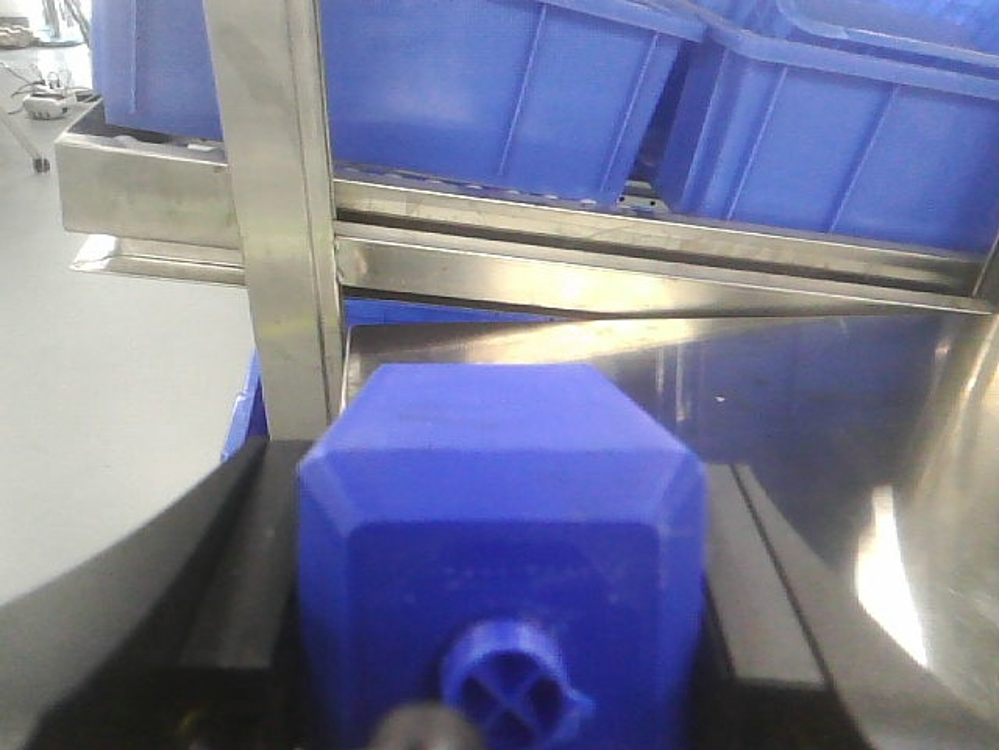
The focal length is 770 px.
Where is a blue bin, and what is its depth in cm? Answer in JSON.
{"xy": [799, 136], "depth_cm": 63.4}
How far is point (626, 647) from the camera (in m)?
0.075
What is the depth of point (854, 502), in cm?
44.7
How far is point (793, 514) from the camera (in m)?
0.432
